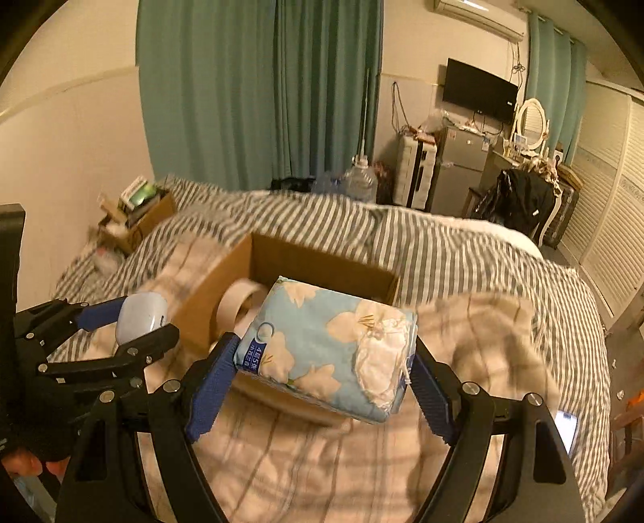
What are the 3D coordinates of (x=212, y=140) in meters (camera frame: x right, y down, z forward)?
(-0.627, -0.740, 1.183)

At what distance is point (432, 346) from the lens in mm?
302

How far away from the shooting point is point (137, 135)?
2.028 ft

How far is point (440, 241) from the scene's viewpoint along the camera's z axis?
0.46 m

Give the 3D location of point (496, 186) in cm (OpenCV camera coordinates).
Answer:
(101.9, -49.1, 113.1)

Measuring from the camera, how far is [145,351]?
114 mm

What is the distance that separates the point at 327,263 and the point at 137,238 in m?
0.51

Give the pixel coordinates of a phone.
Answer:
[566,431]

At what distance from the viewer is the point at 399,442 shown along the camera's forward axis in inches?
8.34

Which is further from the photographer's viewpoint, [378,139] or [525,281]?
[378,139]

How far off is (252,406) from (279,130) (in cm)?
235.3

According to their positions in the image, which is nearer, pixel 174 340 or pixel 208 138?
pixel 174 340

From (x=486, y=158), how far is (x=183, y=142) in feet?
7.56

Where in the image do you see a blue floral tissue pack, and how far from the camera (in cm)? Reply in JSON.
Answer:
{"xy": [322, 342], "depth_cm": 9.6}

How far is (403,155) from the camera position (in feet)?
5.57

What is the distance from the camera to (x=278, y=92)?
1.82 metres

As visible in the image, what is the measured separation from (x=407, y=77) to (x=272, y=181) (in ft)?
5.39

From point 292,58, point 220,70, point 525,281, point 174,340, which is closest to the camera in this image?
point 174,340

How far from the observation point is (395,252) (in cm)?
46.8
